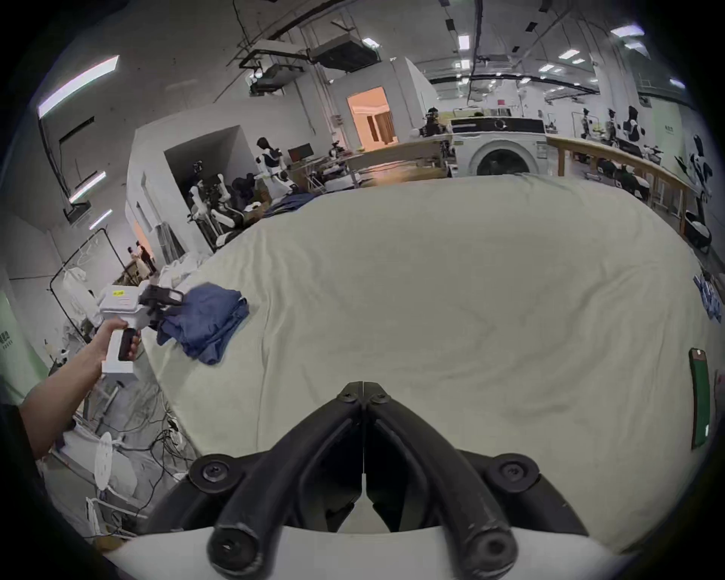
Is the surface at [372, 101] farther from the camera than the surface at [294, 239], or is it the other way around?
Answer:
The surface at [372, 101].
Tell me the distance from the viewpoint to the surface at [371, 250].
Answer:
44.2 cm.
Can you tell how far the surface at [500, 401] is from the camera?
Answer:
15.8 cm.
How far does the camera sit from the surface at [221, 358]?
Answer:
31.1 cm.
